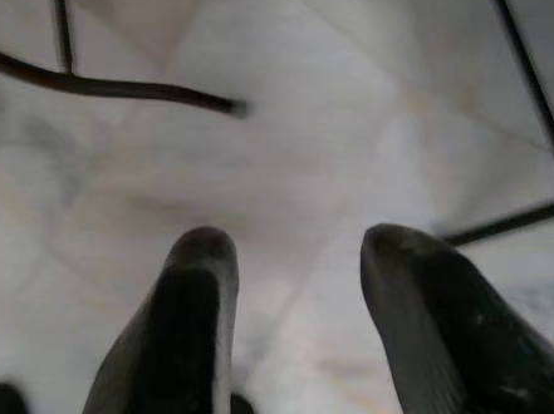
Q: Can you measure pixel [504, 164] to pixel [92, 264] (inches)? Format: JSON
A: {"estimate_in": 23.6}
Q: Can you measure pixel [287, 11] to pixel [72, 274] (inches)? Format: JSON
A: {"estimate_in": 20.6}
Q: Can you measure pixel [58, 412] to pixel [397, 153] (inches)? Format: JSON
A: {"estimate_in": 22.6}
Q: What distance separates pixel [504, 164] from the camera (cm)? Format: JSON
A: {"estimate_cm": 75.2}
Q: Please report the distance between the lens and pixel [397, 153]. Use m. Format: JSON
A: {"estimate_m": 0.739}
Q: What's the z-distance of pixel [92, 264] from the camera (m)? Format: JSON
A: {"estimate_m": 0.666}
